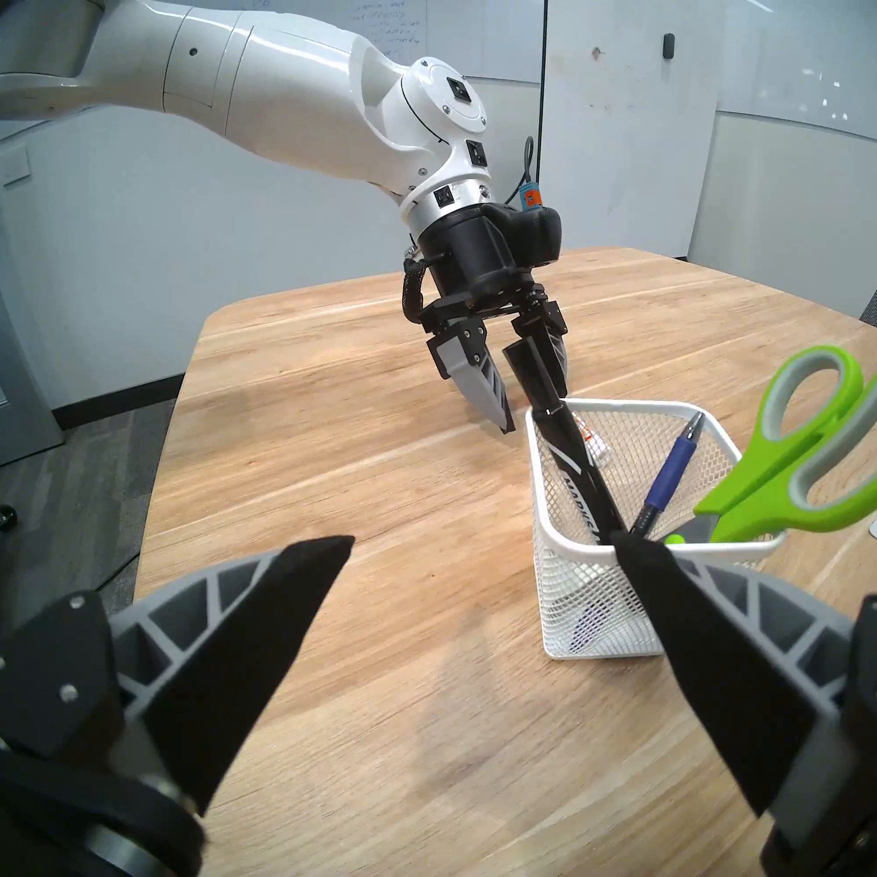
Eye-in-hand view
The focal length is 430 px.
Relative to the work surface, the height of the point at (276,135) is 232 millimetres.
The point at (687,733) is 0 millimetres above the work surface.
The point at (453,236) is 158 millimetres above the work surface.
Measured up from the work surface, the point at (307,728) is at 0 millimetres.
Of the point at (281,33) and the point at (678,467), the point at (281,33) is higher.
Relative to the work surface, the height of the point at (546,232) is 166 millimetres.
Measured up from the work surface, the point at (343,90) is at 257 millimetres.
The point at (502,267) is 138 millimetres above the work surface.
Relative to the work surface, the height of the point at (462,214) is 173 millimetres.
